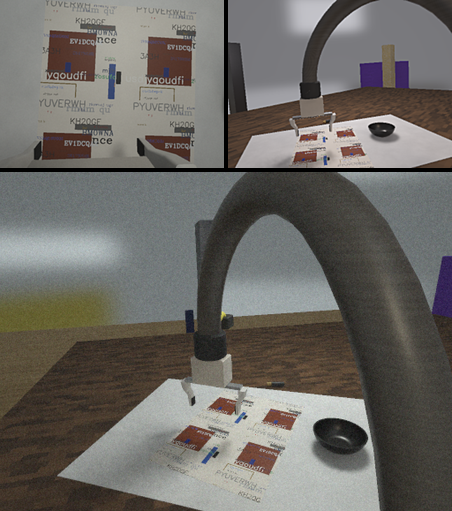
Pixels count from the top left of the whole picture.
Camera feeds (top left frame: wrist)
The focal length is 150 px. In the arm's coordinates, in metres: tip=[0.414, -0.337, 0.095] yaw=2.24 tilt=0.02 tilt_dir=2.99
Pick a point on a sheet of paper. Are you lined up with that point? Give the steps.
Sheet of paper: pixel (116, 81)
Going straight down, the gripper lands at: (89, 129)
Error right in the picture ≈ 0.038 m
Error up in the picture ≈ 0.063 m
Picture right, in the arm's axes = (cos(yaw), sin(yaw)) = (cos(2.24), sin(2.24)) = (-0.620, 0.784)
Picture up, in the arm's axes = (-sin(yaw), cos(yaw)) = (-0.784, -0.620)
Move = error right × picture right + error up × picture up = 0.038 × (-0.620, 0.784) + 0.063 × (-0.784, -0.620) = (-0.073, -0.009) m
New position = tip + move = (0.414, -0.337) + (-0.073, -0.009) = (0.341, -0.346) m
Distance to move = √((-0.073)² + (-0.009)²) = 0.074 m
Lined up (within 0.02 m)? 0.074 ≥ 0.02, so no
